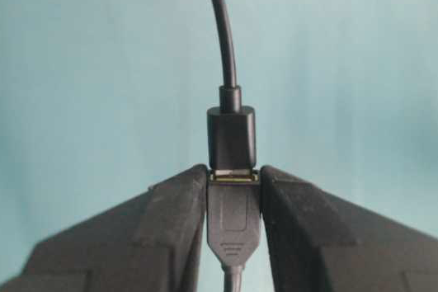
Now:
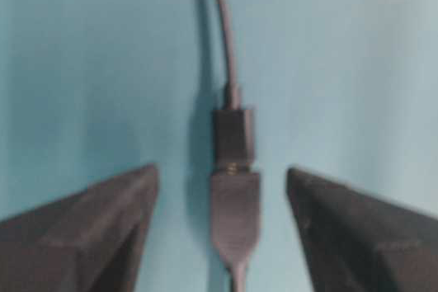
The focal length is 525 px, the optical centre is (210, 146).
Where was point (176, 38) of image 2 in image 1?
[93, 57]
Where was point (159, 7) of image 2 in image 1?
[80, 32]
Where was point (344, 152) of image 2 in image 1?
hidden
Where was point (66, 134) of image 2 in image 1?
[9, 137]
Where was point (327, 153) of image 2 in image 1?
[204, 144]
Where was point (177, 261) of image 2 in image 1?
hidden
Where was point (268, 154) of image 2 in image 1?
[164, 147]
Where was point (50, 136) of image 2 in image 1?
out of view
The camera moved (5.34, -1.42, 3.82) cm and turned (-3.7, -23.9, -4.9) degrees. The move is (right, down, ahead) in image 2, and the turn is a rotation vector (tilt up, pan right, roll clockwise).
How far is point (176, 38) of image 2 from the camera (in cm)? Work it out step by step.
Same point in image 1: (93, 57)
Lens distortion: small
Corrected for the turn = (93, 57) rotated by (3.7, 23.9, 4.9) degrees = (325, 21)
Shift in x = 325 - 176 = 149 px
Pixels from centre = 325 - 210 = 115 px
Depth = (focal length * move right - pixels from centre * move ahead) / shift = (525 * 5.34 - 115 * 3.82) / 149 = (2803.5 - 439.3) / 149 = 2364.2 / 149 = 15.9 cm
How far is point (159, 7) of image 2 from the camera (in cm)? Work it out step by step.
Same point in image 1: (80, 32)
Lens distortion: small
Corrected for the turn = (80, 32) rotated by (3.7, 23.9, 4.9) degrees = (314, -4)
Shift in x = 314 - 159 = 155 px
Pixels from centre = 314 - 210 = 104 px
Depth = (focal length * move right - pixels from centre * move ahead) / shift = (525 * 5.34 - 104 * 3.82) / 155 = (2803.5 - 397.28) / 155 = 2406.22 / 155 = 15.5 cm
